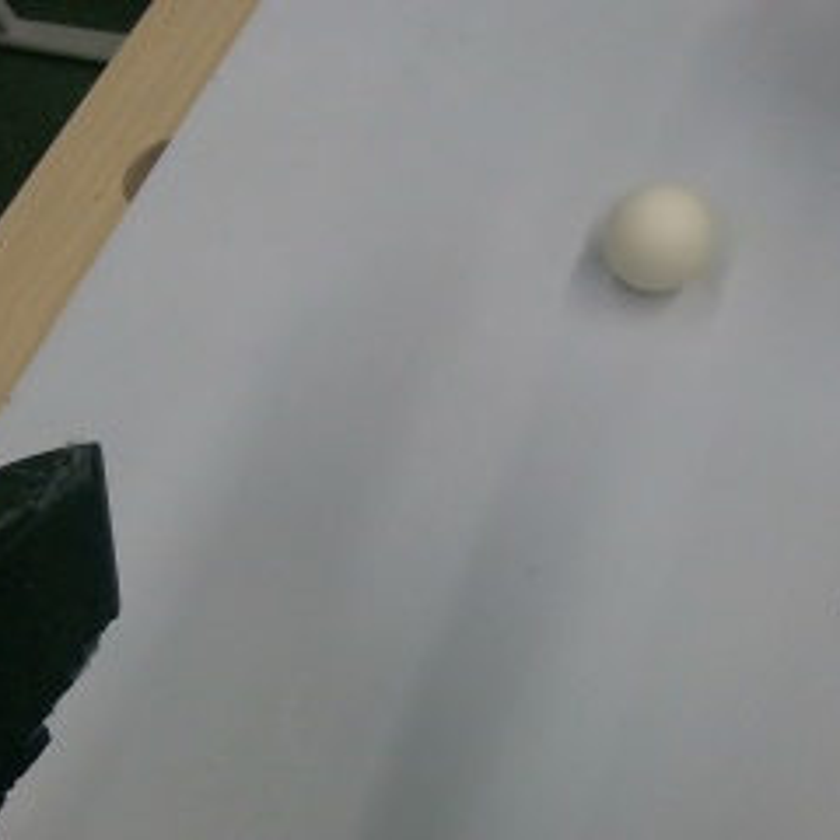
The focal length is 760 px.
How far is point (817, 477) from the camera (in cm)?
26.2
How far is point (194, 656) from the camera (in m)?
0.28
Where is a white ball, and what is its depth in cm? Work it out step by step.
Position in the image: (659, 222)
Edge pixels: (603, 238), (715, 238)
Size in the image = 715 - 603 = 112 px
Actual size ≈ 4.1 cm
Distance = focal length × actual size / size in the image = 760 × 4.1 / 112 = 27.8 cm
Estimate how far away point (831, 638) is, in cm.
24.0
